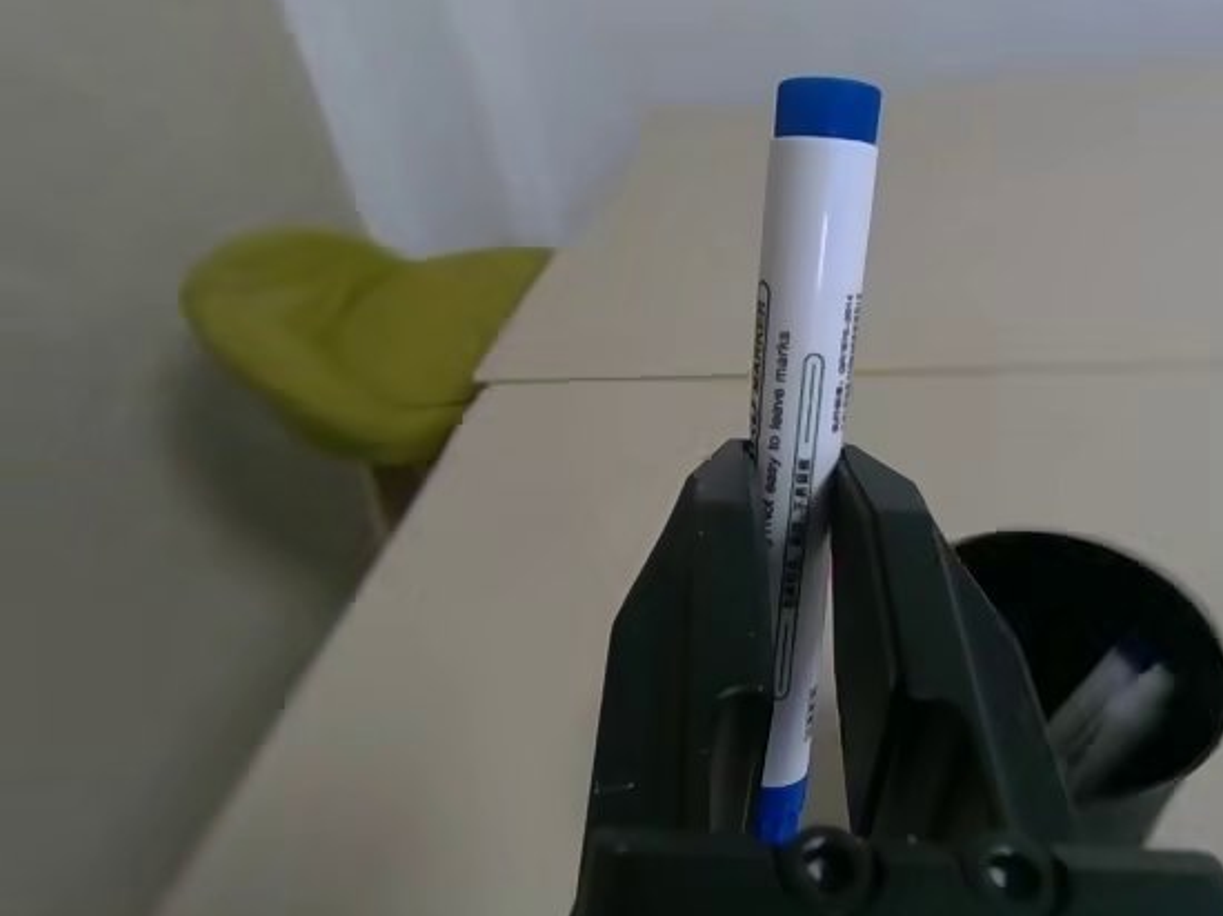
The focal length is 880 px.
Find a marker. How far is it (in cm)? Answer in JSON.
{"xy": [817, 314], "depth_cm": 11.4}
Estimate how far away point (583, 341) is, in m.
0.607
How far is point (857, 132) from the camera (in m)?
0.108
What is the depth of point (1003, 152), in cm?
71.7
